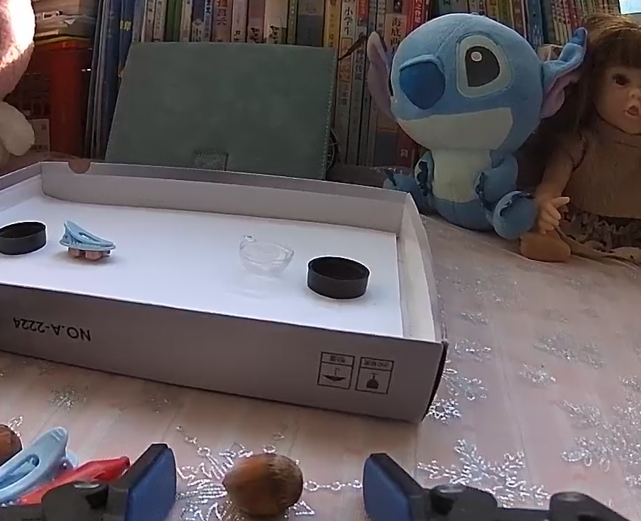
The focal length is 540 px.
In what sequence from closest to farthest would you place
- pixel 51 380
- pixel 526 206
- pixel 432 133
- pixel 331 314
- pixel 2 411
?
pixel 2 411 < pixel 51 380 < pixel 331 314 < pixel 526 206 < pixel 432 133

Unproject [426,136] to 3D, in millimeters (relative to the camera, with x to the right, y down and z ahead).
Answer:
(90, -106, 452)

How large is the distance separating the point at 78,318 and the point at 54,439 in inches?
2.39

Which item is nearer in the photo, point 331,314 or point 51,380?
point 51,380

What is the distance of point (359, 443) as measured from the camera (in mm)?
187

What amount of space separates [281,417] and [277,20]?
47.9 cm

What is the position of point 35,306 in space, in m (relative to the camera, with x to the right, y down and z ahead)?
(-0.112, 0.016, 0.196)

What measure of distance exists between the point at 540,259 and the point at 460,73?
15.9 centimetres

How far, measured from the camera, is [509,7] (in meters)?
0.544

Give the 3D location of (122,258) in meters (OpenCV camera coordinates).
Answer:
(-0.117, -0.003, 0.313)

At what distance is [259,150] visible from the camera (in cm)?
50.2

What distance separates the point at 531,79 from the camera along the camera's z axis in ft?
1.309

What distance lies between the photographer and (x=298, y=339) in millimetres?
190

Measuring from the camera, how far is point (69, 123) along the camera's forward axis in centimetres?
55.9

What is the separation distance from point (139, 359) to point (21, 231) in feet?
0.577

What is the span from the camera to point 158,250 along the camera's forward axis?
32.6 cm

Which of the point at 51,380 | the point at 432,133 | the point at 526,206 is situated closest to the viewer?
the point at 51,380

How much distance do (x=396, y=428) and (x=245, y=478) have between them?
72 mm

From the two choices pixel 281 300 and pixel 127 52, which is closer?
pixel 281 300

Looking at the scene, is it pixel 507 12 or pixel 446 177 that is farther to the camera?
pixel 507 12

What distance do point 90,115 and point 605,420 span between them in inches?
22.61

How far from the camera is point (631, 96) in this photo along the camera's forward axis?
39.8 cm

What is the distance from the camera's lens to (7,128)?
48.0cm
